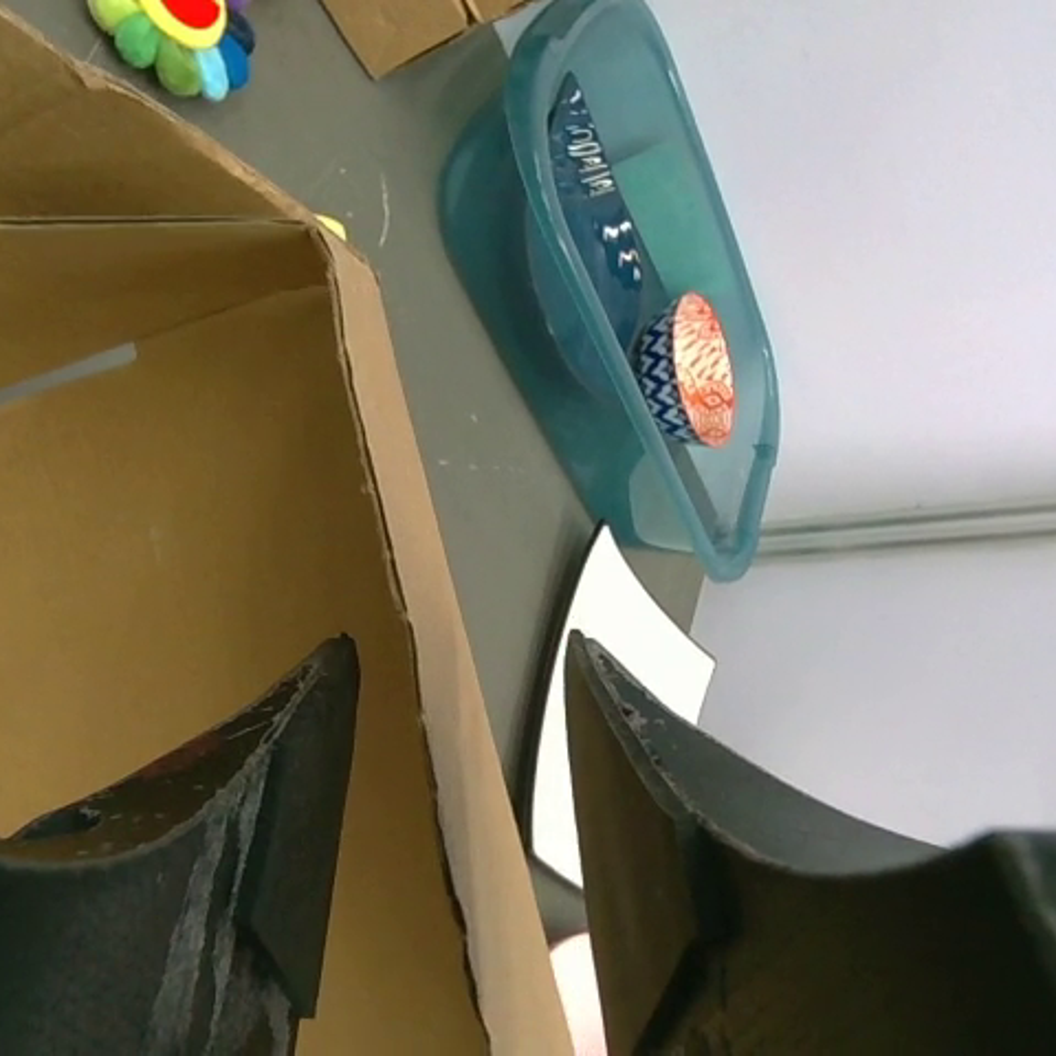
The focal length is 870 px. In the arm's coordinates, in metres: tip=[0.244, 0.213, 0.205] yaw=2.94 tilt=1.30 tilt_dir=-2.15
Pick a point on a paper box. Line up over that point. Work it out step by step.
Paper box: pixel (40, 584)
Where the gripper would land: (167, 672)
Offset right in the image ≈ -0.014 m
Offset up in the image ≈ 0.022 m
Image right, in the arm's axes = (cos(yaw), sin(yaw)) = (cos(2.94), sin(2.94)) = (-0.980, 0.200)
Image up, in the arm's axes = (-sin(yaw), cos(yaw)) = (-0.200, -0.980)
Move = offset right · image right + offset up · image up = -0.014 · (-0.980, 0.200) + 0.022 · (-0.200, -0.980) = (0.009, -0.024) m
Target = tip + move = (0.244, 0.213) + (0.009, -0.024) = (0.253, 0.189) m
Length of the move = √(0.009² + (-0.024)²) = 0.026 m
Lined up to begin with (within 0.02 m)? 0.026 ≥ 0.02, so no
